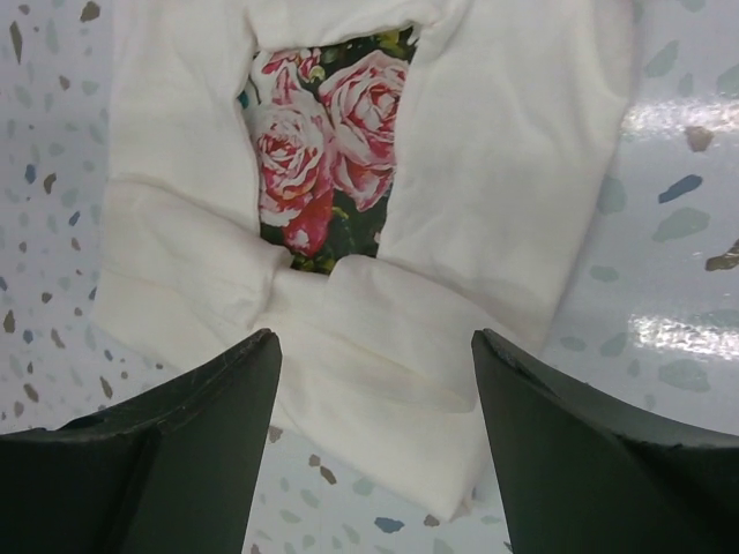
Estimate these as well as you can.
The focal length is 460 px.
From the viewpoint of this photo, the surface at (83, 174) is 32 centimeters away.
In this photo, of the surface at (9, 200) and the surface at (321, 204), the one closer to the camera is the surface at (321, 204).
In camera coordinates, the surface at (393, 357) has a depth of 22 centimeters.
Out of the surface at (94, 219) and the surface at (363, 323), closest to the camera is the surface at (363, 323).
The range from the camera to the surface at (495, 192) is 21 centimeters.
